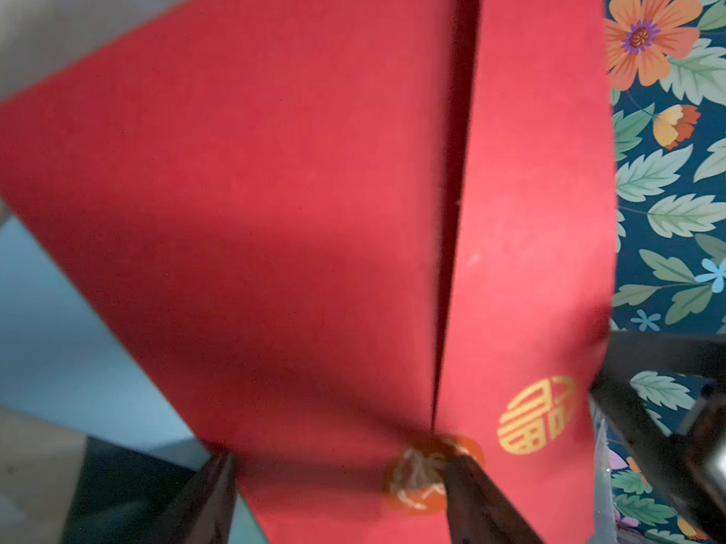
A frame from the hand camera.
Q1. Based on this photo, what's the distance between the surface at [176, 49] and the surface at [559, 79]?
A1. About 0.075 m.

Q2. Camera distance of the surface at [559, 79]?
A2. About 0.076 m.

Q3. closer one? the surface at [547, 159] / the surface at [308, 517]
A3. The surface at [547, 159].

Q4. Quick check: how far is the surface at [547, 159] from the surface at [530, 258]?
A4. About 0.022 m.

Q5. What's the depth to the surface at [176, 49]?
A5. About 0.062 m.

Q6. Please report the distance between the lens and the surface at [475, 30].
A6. About 0.070 m.

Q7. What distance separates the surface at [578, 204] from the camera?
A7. About 0.085 m.

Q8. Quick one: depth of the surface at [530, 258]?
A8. About 0.088 m.

